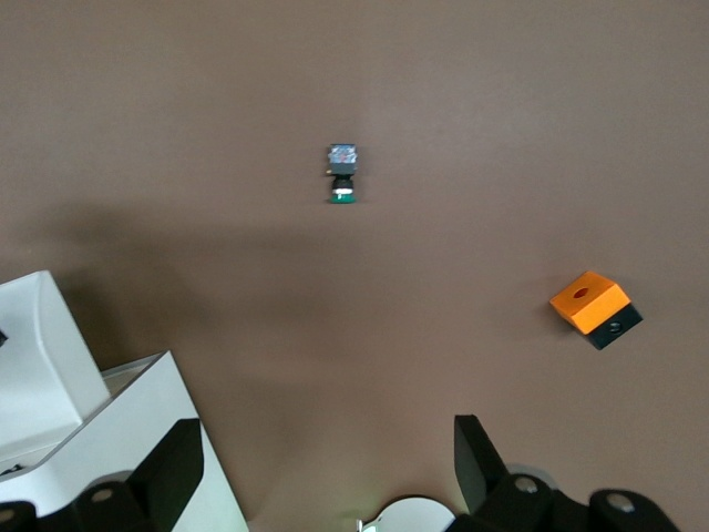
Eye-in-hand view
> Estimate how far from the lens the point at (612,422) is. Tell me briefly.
Its depth is about 67.8 cm.
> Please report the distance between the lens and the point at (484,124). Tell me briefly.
The depth is 58.3 cm.
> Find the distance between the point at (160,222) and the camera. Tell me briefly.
It's 62.8 cm away.
